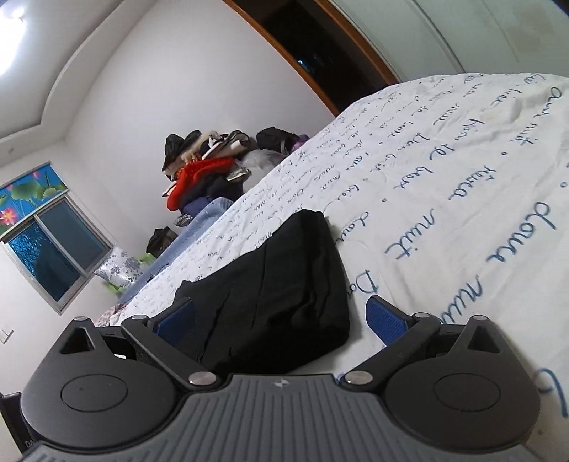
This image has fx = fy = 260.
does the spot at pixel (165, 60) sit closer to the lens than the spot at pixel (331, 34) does Yep
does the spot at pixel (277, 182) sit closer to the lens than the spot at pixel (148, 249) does Yep
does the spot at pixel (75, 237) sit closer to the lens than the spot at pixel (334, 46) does Yep
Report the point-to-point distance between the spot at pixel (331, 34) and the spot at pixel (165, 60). It's about 8.0 ft.
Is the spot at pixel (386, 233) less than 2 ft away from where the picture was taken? Yep
